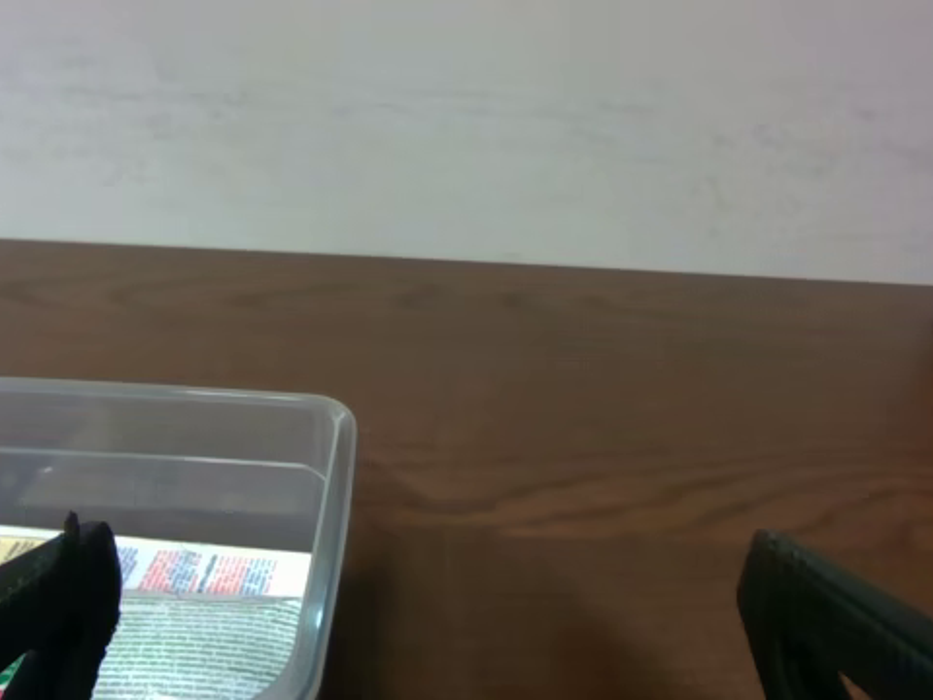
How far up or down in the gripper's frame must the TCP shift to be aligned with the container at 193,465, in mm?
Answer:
down: 96 mm
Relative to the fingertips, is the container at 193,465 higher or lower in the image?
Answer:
higher
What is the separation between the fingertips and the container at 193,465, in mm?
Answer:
218 mm
